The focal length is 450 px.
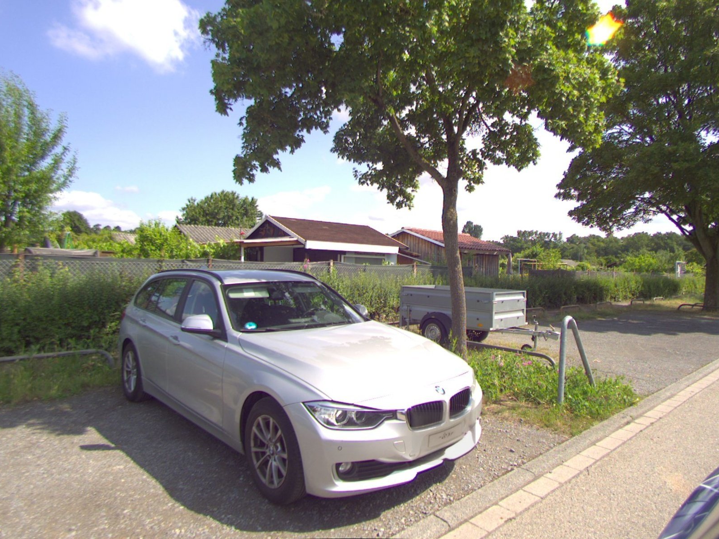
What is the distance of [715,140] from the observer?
39.4 feet

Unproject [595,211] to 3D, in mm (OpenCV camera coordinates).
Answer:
(10223, -2432, 19421)

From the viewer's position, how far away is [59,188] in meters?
10.7

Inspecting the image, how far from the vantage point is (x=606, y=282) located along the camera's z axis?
2144 cm

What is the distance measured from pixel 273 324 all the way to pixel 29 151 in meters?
8.68

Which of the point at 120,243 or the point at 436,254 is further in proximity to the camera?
the point at 436,254

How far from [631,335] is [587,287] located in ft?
36.0

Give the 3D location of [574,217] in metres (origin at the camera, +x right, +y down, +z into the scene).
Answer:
(9.72, -2.25, 20.19)

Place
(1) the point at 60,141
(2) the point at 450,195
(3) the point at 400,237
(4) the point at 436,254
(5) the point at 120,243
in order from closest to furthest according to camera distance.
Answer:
1. (2) the point at 450,195
2. (1) the point at 60,141
3. (5) the point at 120,243
4. (4) the point at 436,254
5. (3) the point at 400,237

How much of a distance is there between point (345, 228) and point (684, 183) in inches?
414

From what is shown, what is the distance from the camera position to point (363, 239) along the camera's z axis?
1504 cm

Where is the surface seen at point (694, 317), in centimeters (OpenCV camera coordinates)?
(1028, 143, 1382)

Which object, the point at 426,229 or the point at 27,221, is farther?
the point at 426,229

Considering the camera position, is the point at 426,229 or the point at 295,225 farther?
the point at 426,229

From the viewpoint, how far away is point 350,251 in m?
14.6

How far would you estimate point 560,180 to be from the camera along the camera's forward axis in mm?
18417

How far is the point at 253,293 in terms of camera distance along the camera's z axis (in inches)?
161

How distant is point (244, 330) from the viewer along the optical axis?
5.53 meters

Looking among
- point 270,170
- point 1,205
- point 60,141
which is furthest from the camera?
point 60,141

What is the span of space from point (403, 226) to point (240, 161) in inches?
559

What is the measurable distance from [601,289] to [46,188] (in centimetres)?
2154

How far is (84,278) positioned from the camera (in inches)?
290

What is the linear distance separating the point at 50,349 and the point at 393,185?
21.5 ft
